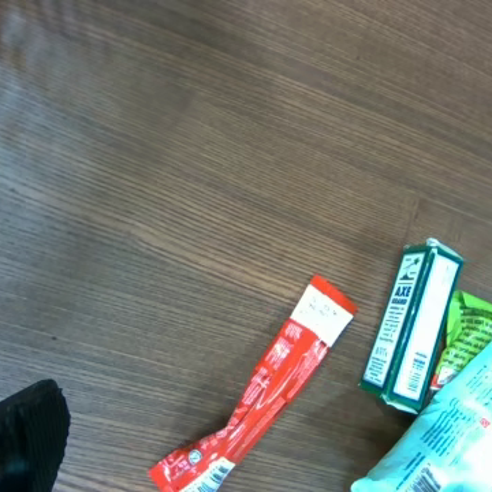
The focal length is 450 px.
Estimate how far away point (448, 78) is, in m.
0.321
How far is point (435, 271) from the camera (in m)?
0.260
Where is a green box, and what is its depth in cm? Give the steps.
Position in the image: (402, 362)
Edge pixels: (388, 404), (442, 243)
Span in the image = √((442 − 388)² + (404 − 243)²) = 170 px
Actual span ≈ 9.8 cm
Depth = focal length × actual span ÷ span in the image = 450 × 9.8 ÷ 170 = 25.9 cm
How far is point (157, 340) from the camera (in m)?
0.248
